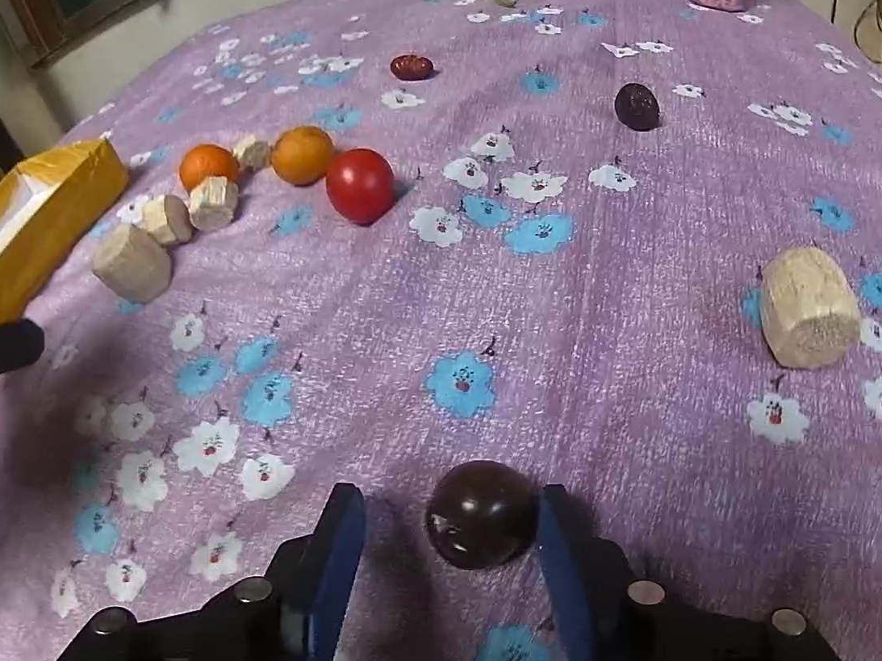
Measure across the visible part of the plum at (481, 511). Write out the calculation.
Real size ≈ 2.6 cm
Endpoints: (478, 570), (484, 460)
Apparent size = √((484 - 478)² + (570 - 460)²) = 110 px
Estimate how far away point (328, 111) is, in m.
0.272
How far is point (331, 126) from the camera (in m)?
0.259
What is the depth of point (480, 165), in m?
0.209
